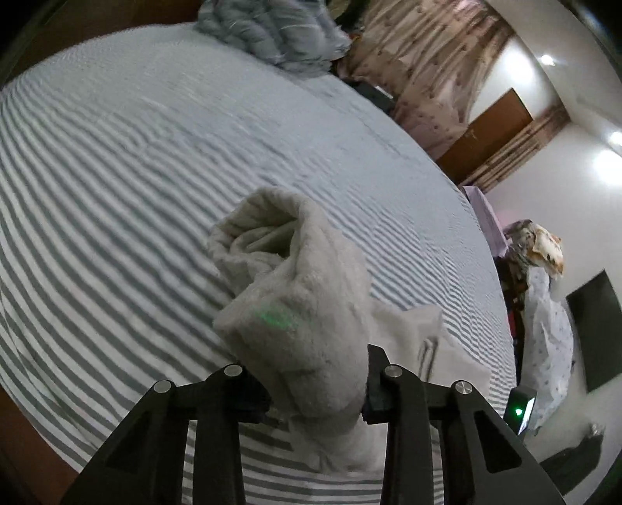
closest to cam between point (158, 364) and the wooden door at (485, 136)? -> Pretty sure it's point (158, 364).
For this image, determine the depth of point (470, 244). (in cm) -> Its depth is about 81.2 cm.
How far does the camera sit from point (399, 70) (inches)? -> 84.8 in.
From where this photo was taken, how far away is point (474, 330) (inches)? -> 19.1 in from the camera.
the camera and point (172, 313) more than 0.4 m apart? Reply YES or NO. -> NO
